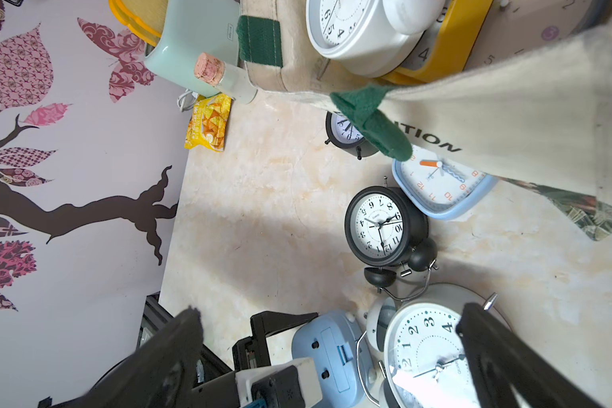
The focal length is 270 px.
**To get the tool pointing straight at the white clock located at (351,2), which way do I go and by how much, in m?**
0.014 to the right; 0.104 up

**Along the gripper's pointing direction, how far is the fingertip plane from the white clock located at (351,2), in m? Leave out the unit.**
0.193

